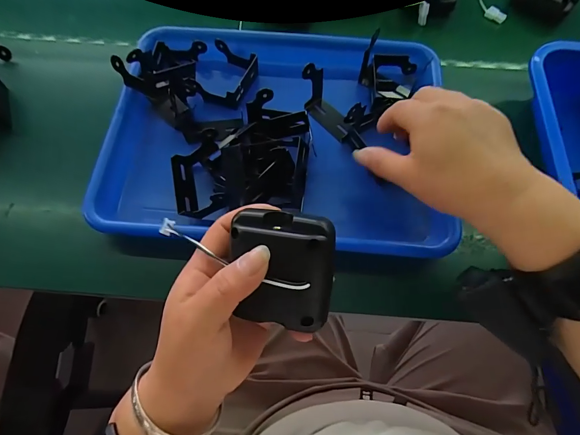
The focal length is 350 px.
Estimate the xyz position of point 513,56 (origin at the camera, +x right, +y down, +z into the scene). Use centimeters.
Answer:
(30.8, -22.2, 47.6)

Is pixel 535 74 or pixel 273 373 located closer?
pixel 535 74

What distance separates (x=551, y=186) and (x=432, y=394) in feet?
1.144

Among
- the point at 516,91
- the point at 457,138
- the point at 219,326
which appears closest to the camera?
the point at 219,326

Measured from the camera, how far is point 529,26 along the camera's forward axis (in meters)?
0.454

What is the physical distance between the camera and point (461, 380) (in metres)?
0.464

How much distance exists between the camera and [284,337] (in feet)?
1.614

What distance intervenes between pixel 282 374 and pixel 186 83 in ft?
1.221

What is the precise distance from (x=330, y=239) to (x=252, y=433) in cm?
29.7

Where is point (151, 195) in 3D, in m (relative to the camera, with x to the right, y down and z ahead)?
(-0.137, -0.022, 0.341)

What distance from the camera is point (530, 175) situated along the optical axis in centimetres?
21.1

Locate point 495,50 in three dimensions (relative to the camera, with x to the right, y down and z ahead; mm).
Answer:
(285, -231, 478)

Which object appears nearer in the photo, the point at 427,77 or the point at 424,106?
the point at 424,106

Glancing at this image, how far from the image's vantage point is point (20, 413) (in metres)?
0.443

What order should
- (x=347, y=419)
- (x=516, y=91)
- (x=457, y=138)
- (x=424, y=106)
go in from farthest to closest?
(x=516, y=91) > (x=347, y=419) > (x=424, y=106) > (x=457, y=138)

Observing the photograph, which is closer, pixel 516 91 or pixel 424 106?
pixel 424 106

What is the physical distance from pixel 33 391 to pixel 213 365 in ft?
1.388

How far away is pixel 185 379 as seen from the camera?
0.195 meters

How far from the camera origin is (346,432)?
0.305 metres

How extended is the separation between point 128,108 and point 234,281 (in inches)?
9.90

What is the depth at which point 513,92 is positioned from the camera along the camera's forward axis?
0.413m

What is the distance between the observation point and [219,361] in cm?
20.2

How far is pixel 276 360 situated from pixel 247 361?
0.799ft
